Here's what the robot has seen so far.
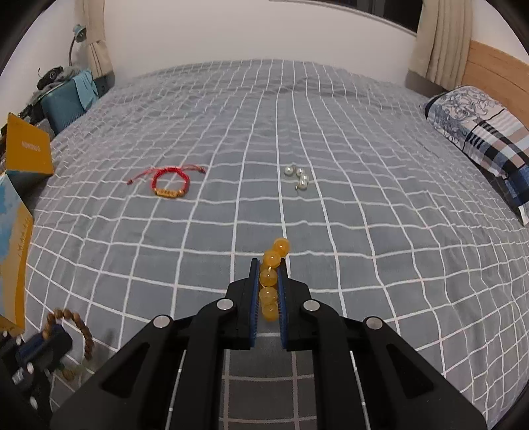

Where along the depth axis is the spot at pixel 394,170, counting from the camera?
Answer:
It's 30.3 cm away.
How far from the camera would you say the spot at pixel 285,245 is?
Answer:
12.3 cm, roughly.
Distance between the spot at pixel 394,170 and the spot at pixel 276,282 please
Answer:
Roughly 30.8 cm in a straight line.
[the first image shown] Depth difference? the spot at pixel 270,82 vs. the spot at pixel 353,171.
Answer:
35.1 cm behind.
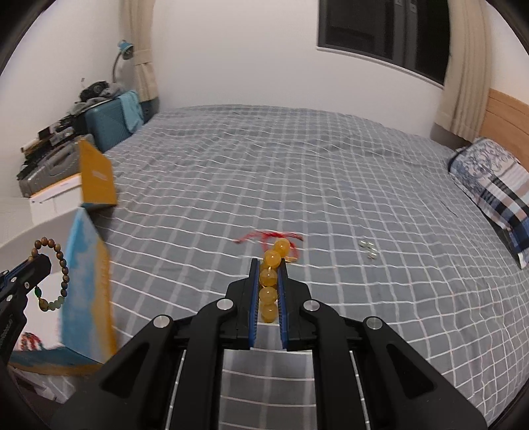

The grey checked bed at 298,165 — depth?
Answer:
I'd estimate 63.0 cm.
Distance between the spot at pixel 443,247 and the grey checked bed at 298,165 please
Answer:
It comes to 48.7 cm.
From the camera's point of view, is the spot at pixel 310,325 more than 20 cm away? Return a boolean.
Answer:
False
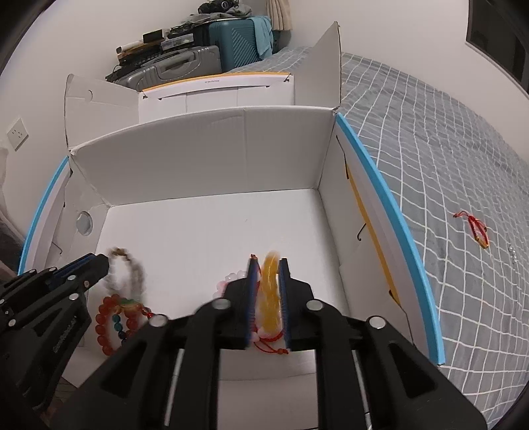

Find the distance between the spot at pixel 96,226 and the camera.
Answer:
21.6 cm or so.
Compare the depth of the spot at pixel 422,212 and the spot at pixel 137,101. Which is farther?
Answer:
The spot at pixel 137,101 is further away.
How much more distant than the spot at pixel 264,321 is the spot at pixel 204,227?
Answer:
Close to 12.3 cm.
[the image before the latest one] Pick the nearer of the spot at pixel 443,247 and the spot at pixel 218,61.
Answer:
The nearer one is the spot at pixel 443,247.
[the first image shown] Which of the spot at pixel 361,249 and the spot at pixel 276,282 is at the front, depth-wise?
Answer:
The spot at pixel 276,282 is in front.
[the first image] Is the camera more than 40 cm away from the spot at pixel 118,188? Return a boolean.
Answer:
False
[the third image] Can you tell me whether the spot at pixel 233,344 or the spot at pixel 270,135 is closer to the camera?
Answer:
The spot at pixel 233,344, I think.
